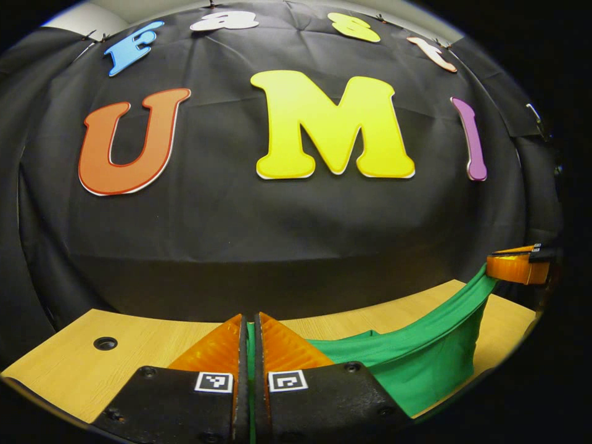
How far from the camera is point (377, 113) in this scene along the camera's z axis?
0.365 meters

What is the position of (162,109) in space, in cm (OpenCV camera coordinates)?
(-26.3, -27.9, 28.1)

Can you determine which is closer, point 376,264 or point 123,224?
point 123,224

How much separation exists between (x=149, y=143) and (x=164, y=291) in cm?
34.5

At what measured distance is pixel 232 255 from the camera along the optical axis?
1.071 ft

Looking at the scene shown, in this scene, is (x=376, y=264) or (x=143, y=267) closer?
(x=143, y=267)

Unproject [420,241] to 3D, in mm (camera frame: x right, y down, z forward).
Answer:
(308, 50, 411)

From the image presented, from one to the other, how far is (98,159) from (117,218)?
0.173 m

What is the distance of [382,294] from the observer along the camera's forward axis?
0.425m

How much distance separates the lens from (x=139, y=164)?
0.914 feet

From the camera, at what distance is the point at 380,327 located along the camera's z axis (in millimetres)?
359

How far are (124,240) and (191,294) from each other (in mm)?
184

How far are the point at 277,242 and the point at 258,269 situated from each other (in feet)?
0.215

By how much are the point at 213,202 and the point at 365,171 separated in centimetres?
29.4

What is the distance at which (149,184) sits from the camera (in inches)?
11.33

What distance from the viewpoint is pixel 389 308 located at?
44.4cm

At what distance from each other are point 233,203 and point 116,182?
0.258 meters

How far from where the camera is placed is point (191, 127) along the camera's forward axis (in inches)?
11.83

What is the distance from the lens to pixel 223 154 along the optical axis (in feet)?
1.042

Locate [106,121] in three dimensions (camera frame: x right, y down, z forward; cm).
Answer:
(-41.9, -28.2, 23.9)
